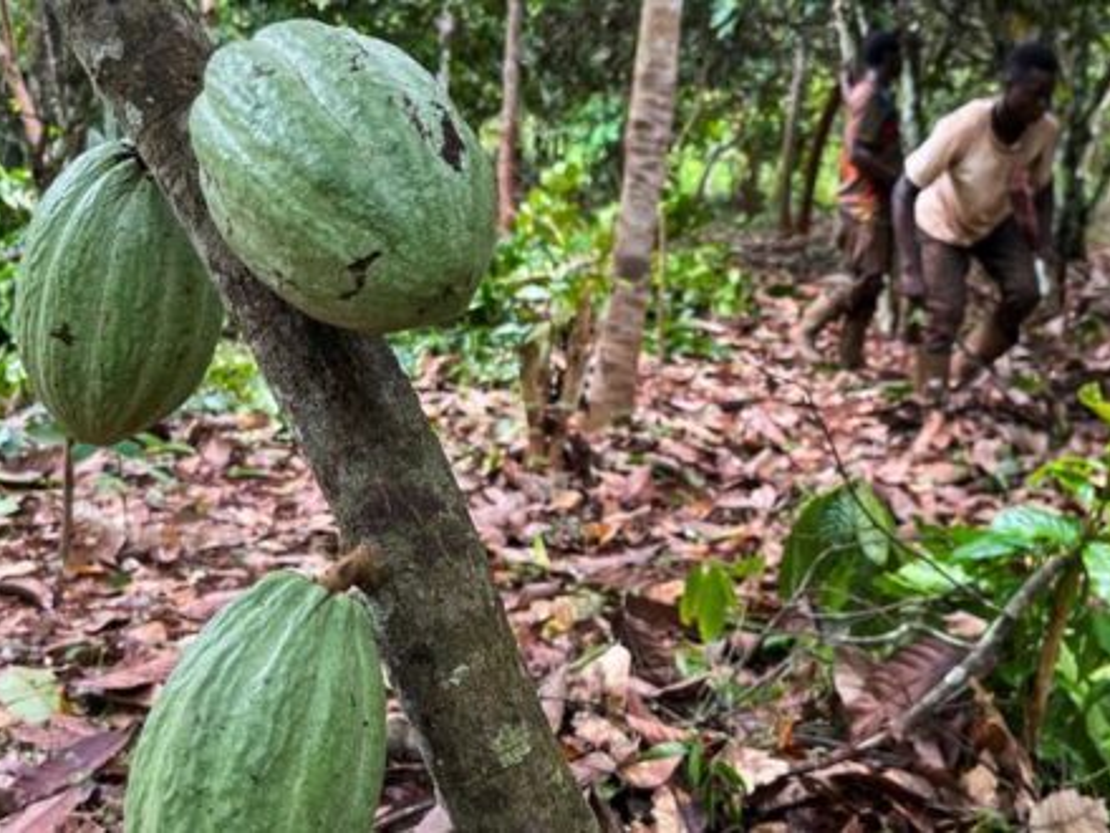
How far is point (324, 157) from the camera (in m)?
0.731
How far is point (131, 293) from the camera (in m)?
0.879
